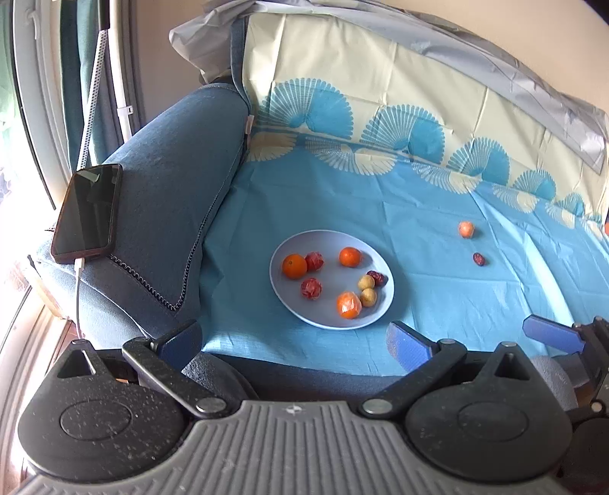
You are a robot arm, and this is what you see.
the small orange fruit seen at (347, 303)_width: 35 mm
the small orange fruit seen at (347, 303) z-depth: 383 mm
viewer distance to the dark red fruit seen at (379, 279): 434 mm
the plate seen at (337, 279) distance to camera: 442 mm
